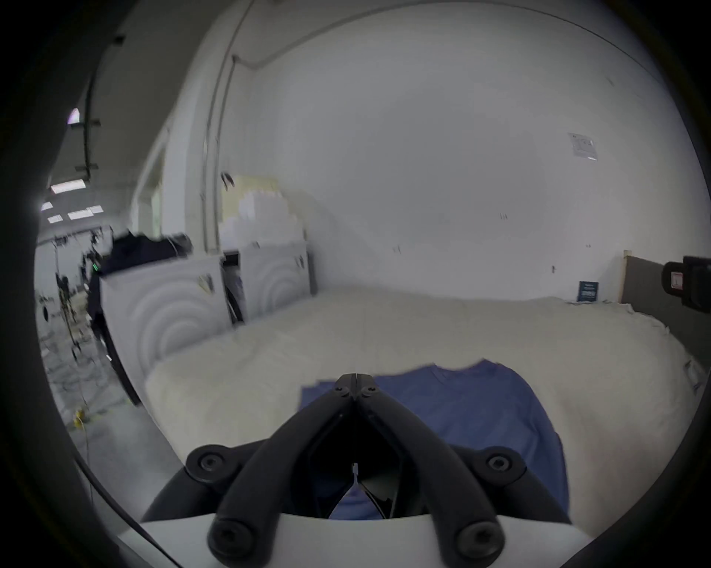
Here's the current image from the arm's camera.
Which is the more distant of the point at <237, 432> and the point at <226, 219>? That's the point at <226, 219>.
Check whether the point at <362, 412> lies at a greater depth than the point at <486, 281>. No.
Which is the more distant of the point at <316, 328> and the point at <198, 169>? The point at <198, 169> is farther.
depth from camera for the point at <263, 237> It's 109.4 cm away.
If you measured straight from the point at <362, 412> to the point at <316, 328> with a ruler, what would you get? Approximately 72.8 cm.
